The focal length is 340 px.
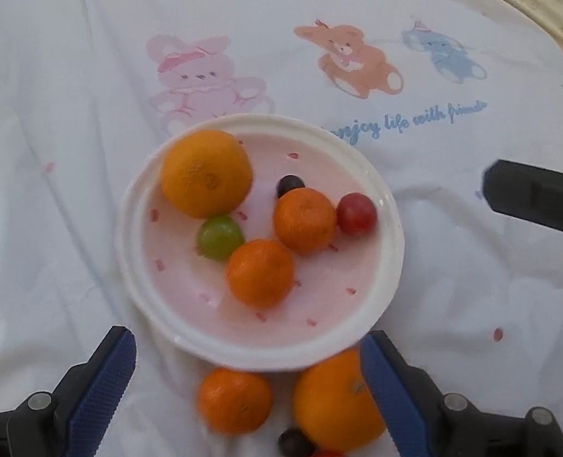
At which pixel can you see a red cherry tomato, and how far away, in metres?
[357,214], 0.233 metres

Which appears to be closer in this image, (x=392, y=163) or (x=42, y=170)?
(x=42, y=170)

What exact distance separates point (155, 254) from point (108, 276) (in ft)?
0.12

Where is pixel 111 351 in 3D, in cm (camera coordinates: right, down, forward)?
(-5.2, 3.8, 8.9)

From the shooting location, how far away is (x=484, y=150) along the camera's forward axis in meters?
0.31

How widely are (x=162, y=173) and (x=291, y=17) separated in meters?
0.28

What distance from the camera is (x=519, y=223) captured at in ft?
0.90

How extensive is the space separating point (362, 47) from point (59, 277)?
38.6 cm

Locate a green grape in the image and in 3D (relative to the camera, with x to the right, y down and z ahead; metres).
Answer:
(220, 236), at (-0.039, 0.005, 0.213)

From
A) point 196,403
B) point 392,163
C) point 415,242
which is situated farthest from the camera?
point 392,163

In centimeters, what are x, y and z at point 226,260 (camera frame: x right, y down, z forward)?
(-3.6, 2.1, 21.7)

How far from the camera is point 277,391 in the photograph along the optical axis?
7.50 inches

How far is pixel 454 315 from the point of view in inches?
8.86

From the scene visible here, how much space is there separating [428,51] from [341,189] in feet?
0.91

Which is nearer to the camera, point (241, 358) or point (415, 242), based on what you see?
point (241, 358)

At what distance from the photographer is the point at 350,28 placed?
0.37m

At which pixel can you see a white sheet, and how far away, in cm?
(27, 167), 21.6 cm

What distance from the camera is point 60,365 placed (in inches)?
6.37

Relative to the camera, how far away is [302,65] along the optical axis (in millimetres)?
321

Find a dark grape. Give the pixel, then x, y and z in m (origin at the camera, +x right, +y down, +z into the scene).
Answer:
(295, 444), at (0.011, 0.128, 0.171)

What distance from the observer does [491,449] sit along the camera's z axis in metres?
0.06

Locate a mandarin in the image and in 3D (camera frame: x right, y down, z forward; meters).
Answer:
[235, 400], at (-0.023, 0.092, 0.162)

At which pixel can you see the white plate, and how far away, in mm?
[136, 244], 205 mm
